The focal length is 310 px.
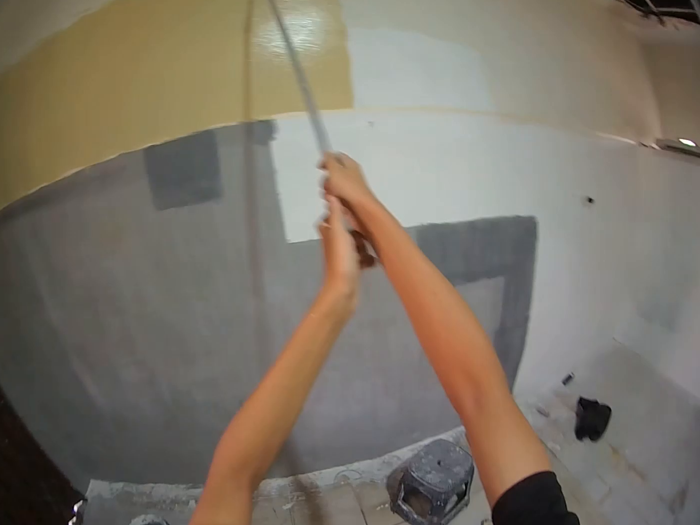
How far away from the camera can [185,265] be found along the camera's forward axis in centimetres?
105.8

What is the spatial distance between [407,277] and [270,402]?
8.50 inches

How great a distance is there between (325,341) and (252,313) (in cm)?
93.3

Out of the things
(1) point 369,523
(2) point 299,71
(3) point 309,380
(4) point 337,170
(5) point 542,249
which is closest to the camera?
(3) point 309,380

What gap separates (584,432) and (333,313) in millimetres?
2380

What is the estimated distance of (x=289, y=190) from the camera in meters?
1.11

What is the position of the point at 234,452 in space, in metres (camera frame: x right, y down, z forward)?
(-0.128, 0.217, 0.285)

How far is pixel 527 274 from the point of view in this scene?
153.9 centimetres

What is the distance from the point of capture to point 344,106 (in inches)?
42.14

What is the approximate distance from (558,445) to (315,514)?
5.334ft

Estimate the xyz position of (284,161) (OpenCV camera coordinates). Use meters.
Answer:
(-0.234, -0.375, 1.075)

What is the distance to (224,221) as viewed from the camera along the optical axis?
1.06 meters

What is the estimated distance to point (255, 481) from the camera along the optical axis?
28.6 cm

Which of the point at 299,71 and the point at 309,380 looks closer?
the point at 309,380

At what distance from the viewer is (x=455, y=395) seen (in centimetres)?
30.3

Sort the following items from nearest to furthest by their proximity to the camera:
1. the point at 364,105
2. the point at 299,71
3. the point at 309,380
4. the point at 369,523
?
the point at 309,380 → the point at 299,71 → the point at 364,105 → the point at 369,523

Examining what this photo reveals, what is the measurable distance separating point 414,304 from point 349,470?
1734 mm

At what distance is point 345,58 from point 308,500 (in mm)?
2169

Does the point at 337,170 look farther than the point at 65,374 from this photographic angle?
No

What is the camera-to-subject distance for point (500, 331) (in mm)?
1640

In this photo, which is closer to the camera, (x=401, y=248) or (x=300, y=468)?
(x=401, y=248)

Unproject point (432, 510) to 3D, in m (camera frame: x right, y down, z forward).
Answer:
(0.430, 1.145, 1.059)

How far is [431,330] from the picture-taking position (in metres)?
0.34
